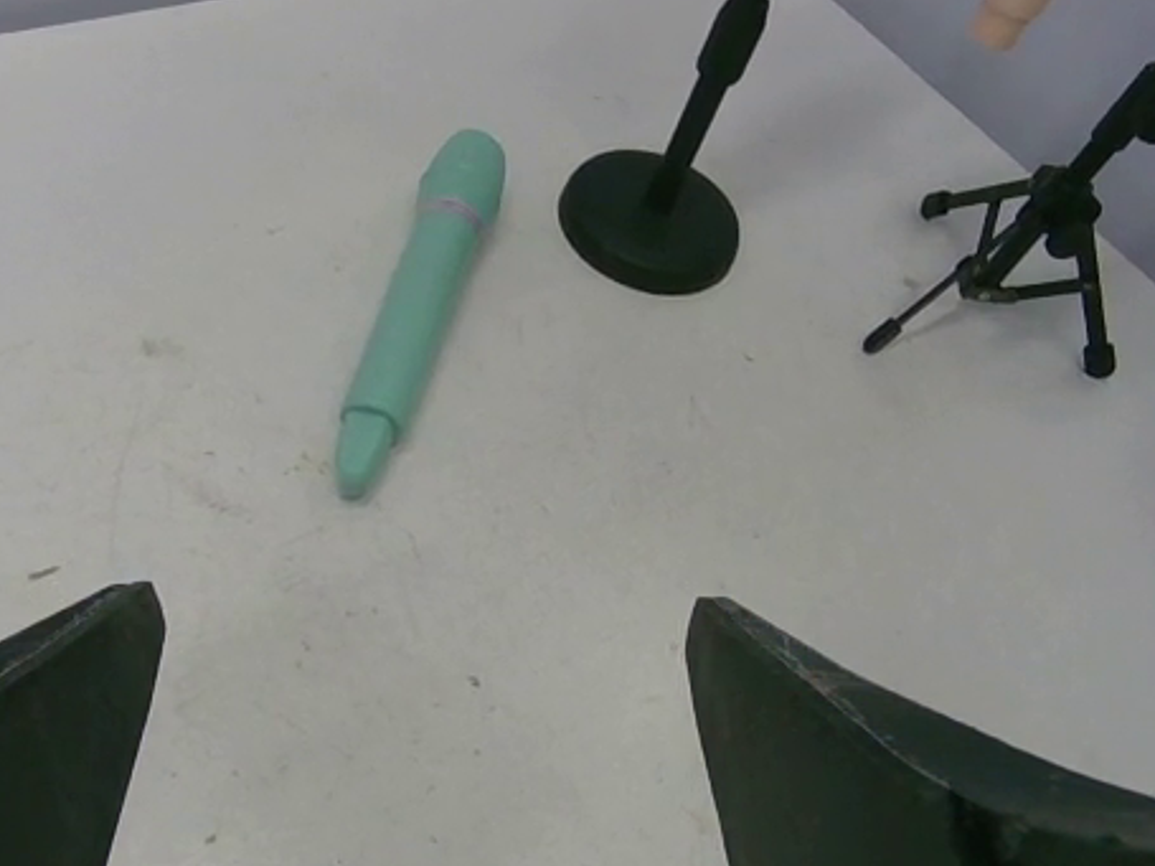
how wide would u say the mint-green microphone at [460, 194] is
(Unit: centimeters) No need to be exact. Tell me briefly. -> To grasp the mint-green microphone at [460, 194], the gripper must open about 3 cm.
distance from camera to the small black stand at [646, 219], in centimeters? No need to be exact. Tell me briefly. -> In camera coordinates, the small black stand at [646, 219] has a depth of 58 cm.
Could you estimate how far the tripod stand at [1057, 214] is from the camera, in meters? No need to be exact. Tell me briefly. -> The camera sees the tripod stand at [1057, 214] at a depth of 0.53 m.
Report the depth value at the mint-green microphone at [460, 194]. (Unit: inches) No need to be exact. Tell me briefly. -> The depth of the mint-green microphone at [460, 194] is 21 in.
